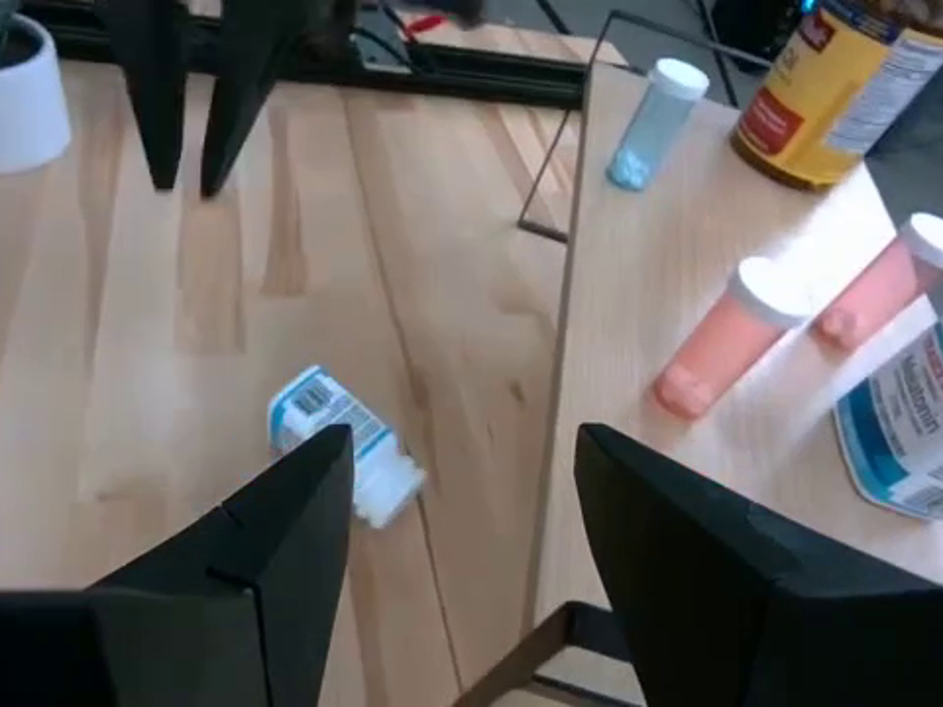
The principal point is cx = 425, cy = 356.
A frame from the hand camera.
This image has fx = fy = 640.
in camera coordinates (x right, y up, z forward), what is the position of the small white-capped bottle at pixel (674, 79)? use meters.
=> (0.121, 0.127, 0.302)
